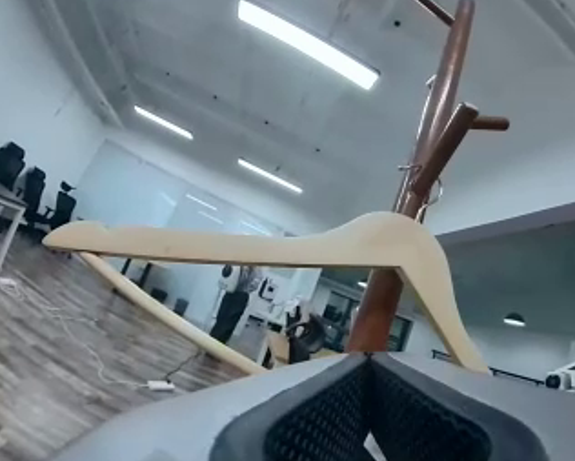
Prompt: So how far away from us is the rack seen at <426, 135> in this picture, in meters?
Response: ~0.25 m

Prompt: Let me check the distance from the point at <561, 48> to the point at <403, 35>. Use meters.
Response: ~1.40 m

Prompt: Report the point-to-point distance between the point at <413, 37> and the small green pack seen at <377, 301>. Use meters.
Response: I'd need a view that shows the small green pack, and this one doesn't.

